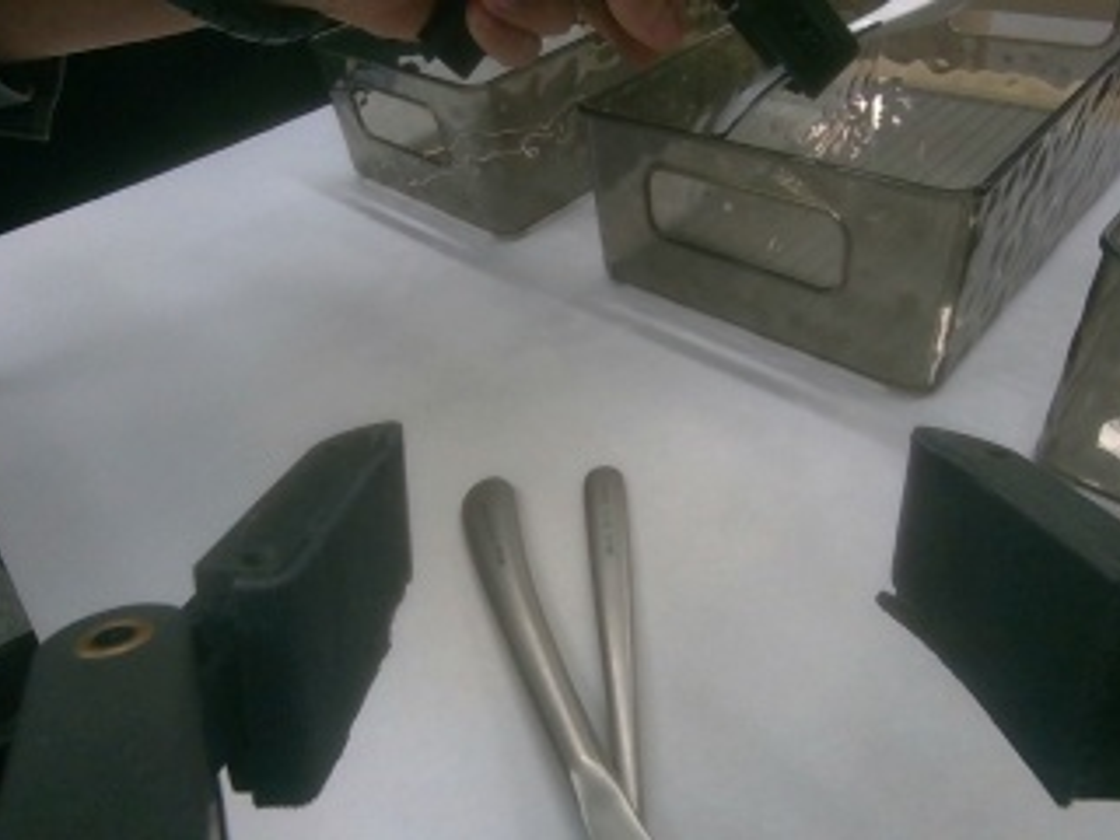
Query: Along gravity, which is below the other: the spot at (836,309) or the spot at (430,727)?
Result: the spot at (430,727)
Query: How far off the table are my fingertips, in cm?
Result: 10.4cm
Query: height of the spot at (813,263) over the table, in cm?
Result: 3.7cm
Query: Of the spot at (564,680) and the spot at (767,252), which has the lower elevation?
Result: the spot at (564,680)
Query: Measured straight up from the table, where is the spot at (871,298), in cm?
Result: 3.6cm
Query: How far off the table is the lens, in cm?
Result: 18.7cm
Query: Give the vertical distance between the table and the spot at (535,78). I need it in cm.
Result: 6.9cm
